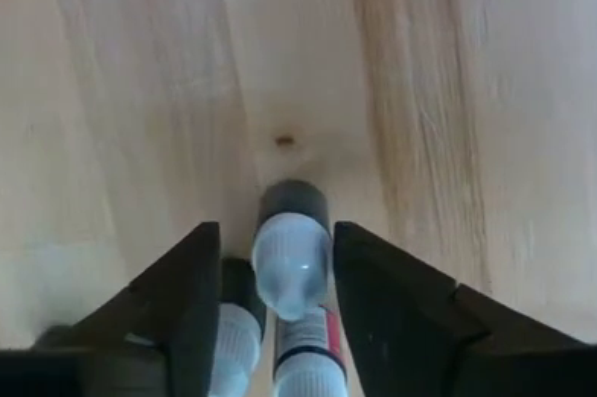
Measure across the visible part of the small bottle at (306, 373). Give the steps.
Actual span ≈ 1.7 cm
Edge pixels: (274, 373), (344, 373)
Span in pixels = 344 - 274 = 70 px
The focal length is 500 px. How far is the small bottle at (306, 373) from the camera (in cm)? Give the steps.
Depth = focal length · actual span / span in pixels = 500 · 1.7 / 70 = 12.1 cm
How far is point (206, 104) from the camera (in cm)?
13.3
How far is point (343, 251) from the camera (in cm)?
10.1
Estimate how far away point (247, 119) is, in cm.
13.3
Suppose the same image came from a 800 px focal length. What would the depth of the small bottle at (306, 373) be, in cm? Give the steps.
Depth = focal length · actual span / span in pixels = 800 · 1.7 / 70 = 19.4 cm
